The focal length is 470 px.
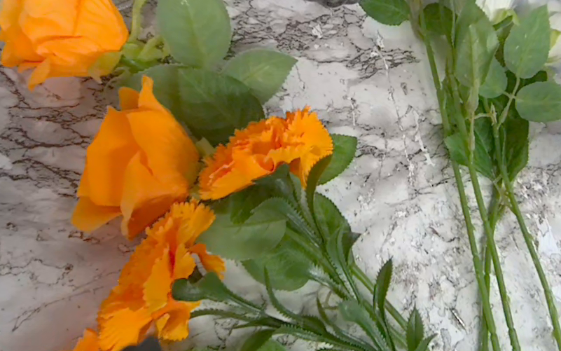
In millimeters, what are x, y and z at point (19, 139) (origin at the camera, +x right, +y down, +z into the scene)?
(-137, -21, 292)

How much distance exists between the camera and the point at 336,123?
0.345m

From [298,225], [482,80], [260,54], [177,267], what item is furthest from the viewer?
[482,80]

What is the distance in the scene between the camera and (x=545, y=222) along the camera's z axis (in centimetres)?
37.2

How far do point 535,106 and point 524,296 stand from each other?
5.45 inches

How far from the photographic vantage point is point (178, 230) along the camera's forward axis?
248mm

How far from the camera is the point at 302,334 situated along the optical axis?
27.3 centimetres

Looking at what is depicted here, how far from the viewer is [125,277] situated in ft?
0.819

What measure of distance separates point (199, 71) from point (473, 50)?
185 mm

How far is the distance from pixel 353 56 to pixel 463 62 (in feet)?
0.288

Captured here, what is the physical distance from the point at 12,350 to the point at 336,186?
0.616ft

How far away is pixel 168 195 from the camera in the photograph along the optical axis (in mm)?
261

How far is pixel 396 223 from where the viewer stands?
0.337m

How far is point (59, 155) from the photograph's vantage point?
0.295 m

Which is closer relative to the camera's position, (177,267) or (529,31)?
(177,267)

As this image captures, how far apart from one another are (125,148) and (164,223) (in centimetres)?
4.0

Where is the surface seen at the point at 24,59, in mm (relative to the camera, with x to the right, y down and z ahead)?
(-135, -61, 285)

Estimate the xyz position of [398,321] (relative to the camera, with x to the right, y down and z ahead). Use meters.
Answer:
(0.076, 0.085, 0.303)

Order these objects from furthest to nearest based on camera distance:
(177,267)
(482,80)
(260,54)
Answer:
1. (482,80)
2. (260,54)
3. (177,267)

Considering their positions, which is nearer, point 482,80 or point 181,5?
point 181,5

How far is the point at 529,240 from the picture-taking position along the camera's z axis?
0.352 metres

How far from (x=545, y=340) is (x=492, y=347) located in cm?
5.1
